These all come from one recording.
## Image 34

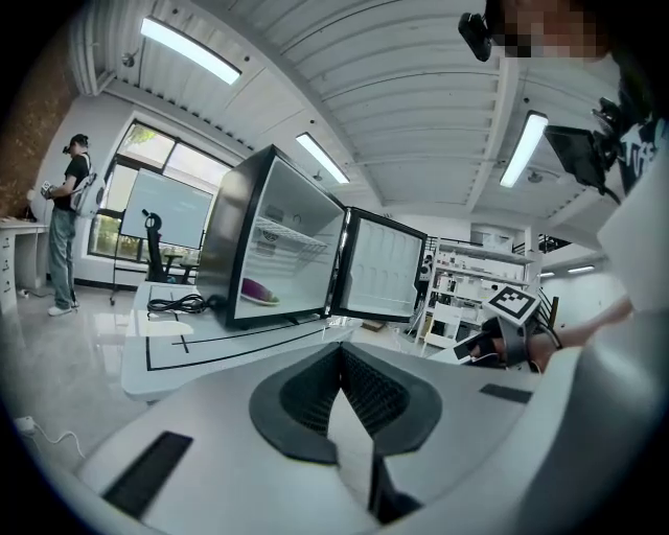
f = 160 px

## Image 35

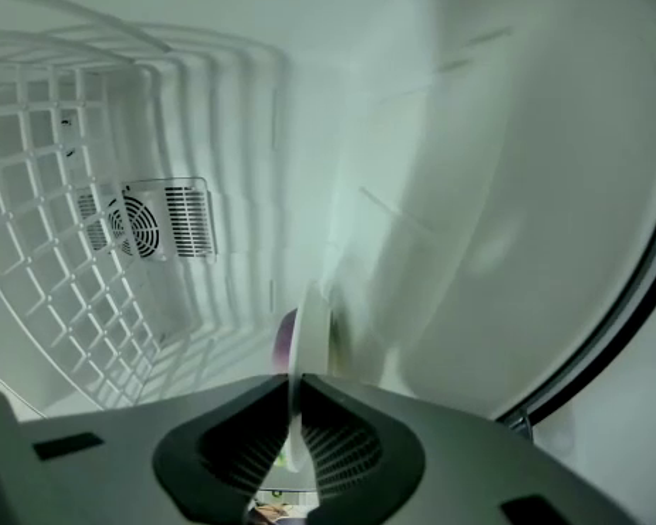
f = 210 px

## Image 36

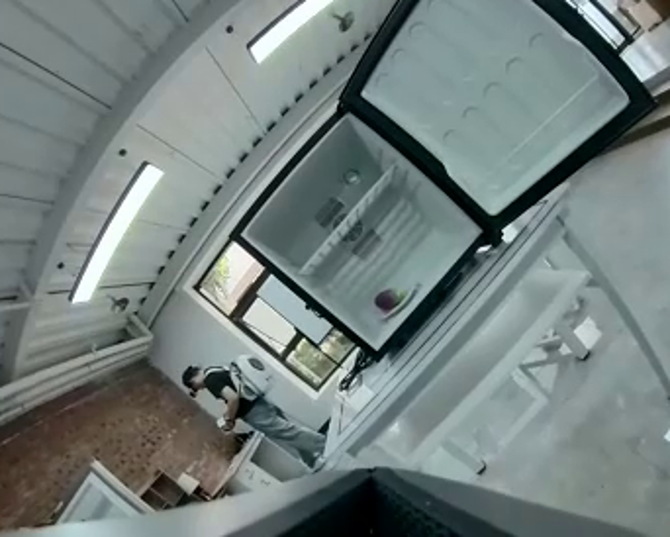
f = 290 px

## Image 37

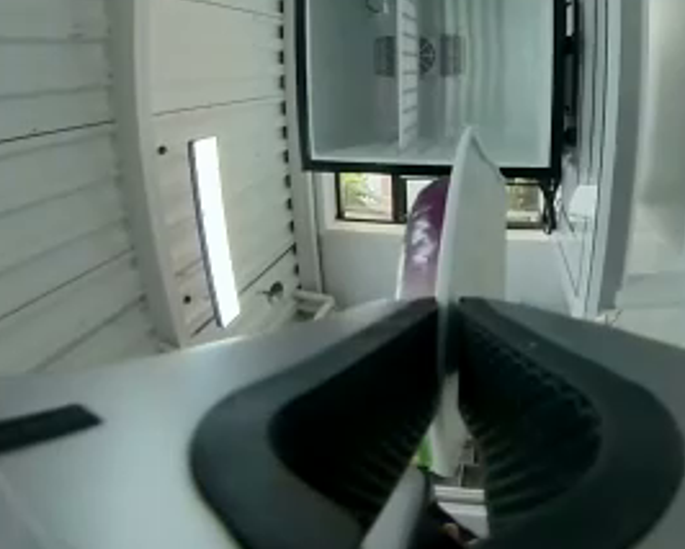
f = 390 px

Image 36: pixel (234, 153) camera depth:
3253 millimeters.
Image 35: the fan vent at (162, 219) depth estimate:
195 millimeters.
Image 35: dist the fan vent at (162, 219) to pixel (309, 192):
167 millimeters.
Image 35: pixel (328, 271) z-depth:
248 millimeters.
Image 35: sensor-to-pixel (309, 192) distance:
209 millimeters.
